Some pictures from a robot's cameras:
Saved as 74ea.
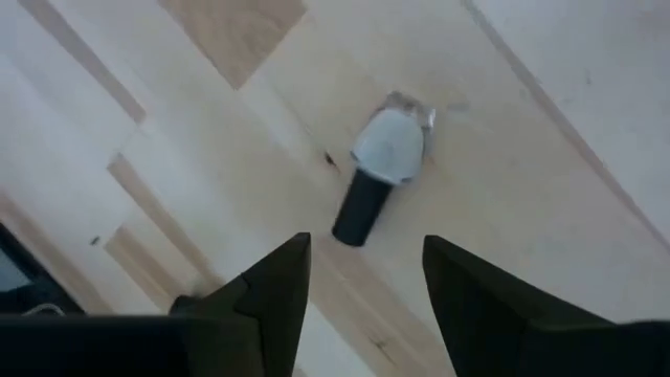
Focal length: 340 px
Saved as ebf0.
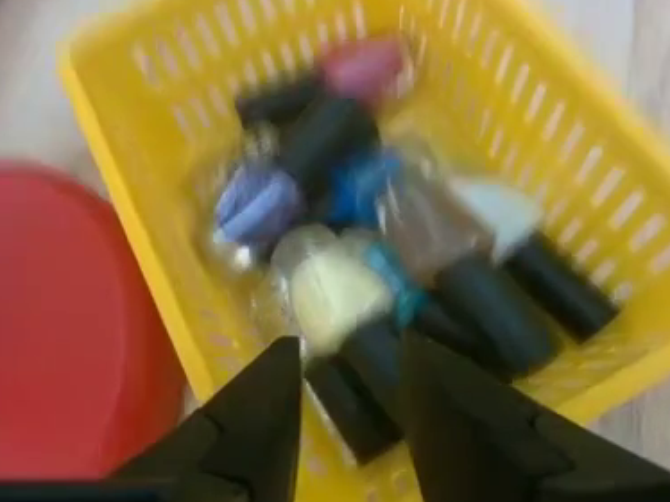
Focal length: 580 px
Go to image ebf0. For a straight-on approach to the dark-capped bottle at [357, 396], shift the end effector zero centimetres to the right and three centimetres down.
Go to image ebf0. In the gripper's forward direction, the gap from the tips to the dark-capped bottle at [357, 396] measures three centimetres.
